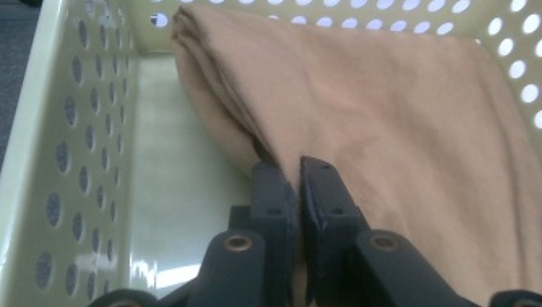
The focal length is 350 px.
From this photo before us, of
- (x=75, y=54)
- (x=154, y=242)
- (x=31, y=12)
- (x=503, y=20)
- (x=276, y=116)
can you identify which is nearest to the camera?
(x=75, y=54)

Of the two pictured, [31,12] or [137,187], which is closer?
[137,187]

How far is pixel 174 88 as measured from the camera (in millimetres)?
188

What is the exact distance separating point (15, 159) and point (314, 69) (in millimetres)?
143

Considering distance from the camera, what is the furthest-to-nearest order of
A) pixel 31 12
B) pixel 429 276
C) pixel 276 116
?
pixel 31 12
pixel 276 116
pixel 429 276

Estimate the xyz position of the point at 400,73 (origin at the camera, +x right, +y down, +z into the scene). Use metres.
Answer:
(0.068, -0.042, 0.189)

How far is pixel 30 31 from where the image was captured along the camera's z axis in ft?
3.256

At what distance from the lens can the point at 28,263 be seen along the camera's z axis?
0.237 feet

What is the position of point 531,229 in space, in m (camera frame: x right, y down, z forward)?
(0.112, 0.033, 0.154)

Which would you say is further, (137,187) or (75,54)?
(137,187)

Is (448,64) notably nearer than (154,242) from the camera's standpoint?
No

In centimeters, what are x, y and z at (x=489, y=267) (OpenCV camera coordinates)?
(8.9, 4.7, 14.5)

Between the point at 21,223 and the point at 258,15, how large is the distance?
151mm

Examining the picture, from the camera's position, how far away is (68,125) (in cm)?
9.7

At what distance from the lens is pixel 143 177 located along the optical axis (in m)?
0.163

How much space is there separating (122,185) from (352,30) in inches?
5.83

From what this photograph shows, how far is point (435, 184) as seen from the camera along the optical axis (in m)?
0.165

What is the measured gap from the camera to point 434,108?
0.181 meters

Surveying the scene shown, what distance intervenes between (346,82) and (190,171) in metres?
0.092

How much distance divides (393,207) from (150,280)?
4.20 inches

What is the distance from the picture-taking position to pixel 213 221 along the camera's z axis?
159 millimetres

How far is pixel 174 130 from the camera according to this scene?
0.580 ft

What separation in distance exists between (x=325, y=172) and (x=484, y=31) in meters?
0.163
